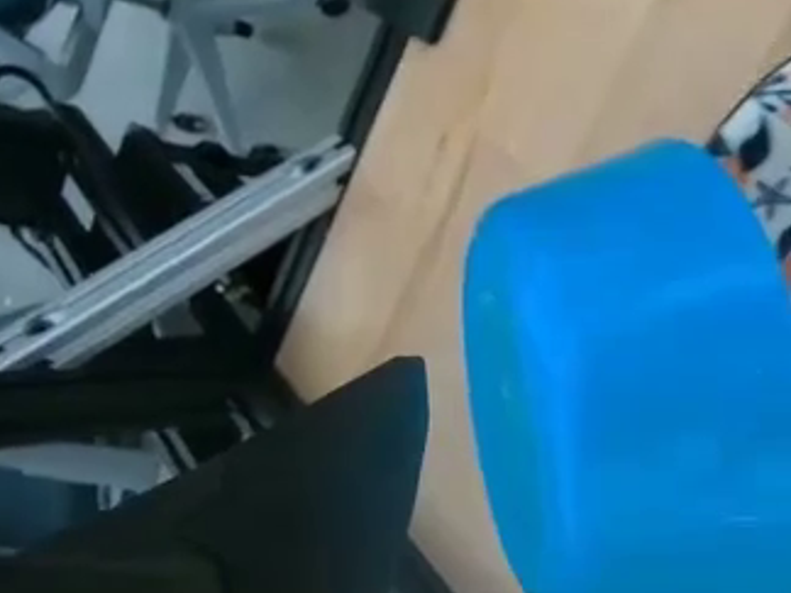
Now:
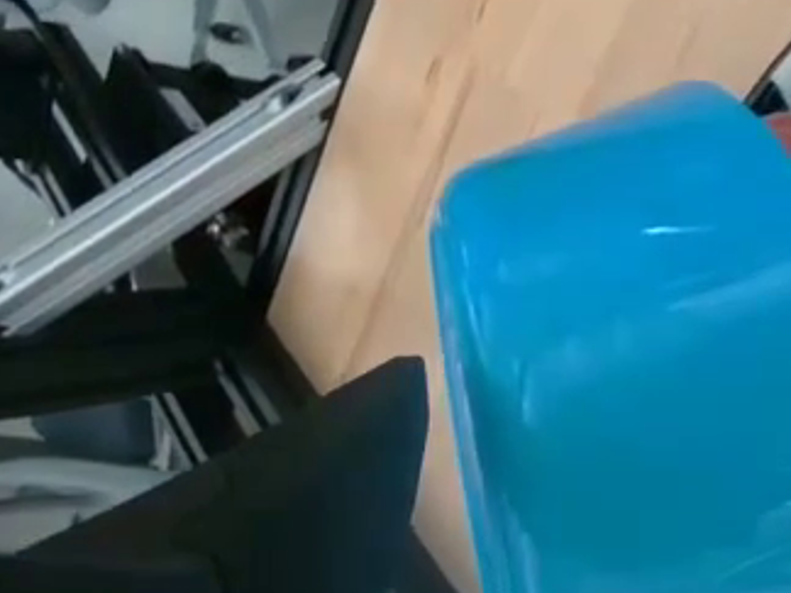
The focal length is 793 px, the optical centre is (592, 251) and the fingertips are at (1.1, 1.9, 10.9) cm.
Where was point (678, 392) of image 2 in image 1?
[664, 345]
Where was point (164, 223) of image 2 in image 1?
[197, 272]
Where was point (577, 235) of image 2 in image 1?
[593, 239]
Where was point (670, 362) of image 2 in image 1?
[657, 325]
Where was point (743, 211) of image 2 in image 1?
[706, 219]
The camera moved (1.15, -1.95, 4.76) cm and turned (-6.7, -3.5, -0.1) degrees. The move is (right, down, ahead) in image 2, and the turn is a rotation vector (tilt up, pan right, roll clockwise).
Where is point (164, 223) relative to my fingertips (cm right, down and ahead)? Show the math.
Match in image 1: (197, 272)
Lens distortion: small
With the camera's turn undone = (197, 272) rotated by (6.7, 3.5, 0.1) degrees = (254, 179)
Shift in x = 254 - 164 = 90 px
Pixels from centre = 254 - 592 = -338 px
Depth = (focal length * move right - pixels from centre * move ahead) / shift = (793 * 1.15 - (-338) * 4.76) / 90 = (911.95 - (-1608.88)) / 90 = 2520.83 / 90 = 28.0 cm
Right of the camera = (x - centre x) * depth / focal length = (164 - 592) * 28.0 / 793 = -15.1 cm
Down from the camera = (y - centre y) * depth / focal length = (223 - 251) * 28.0 / 793 = -1.0 cm
From the fingertips = (right, down, depth) - fingertips = (-15.1, -1.0, 28.0) - (1.1, 1.9, 10.9) = (-16.2, -2.9, 17.1) cm
Between the fingers? no
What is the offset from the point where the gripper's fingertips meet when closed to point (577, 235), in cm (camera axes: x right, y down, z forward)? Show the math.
Match in image 1: (593, 239)
Lens distortion: small
With the camera's turn undone = (593, 239) rotated by (6.7, 3.5, 0.1) degrees = (642, 146)
Shift in y = 146 - 235 = -89 px
Pixels from centre = 146 - 251 = -105 px
Depth = (focal length * move down - pixels from centre * move ahead) / shift = (793 * (-1.95) - (-105) * 4.76) / (-89) = (-1546.35 - (-499.8)) / (-89) = -1046.55 / (-89) = 11.8 cm
Right of the camera = (x - centre x) * depth / focal length = (577 - 592) * 11.8 / 793 = -0.2 cm
Down from the camera = (y - centre y) * depth / focal length = (235 - 251) * 11.8 / 793 = -0.2 cm
From the fingertips = (right, down, depth) - fingertips = (-0.2, -0.2, 11.8) - (1.1, 1.9, 10.9) = (-1.3, -2.1, 0.9) cm
Between the fingers? no
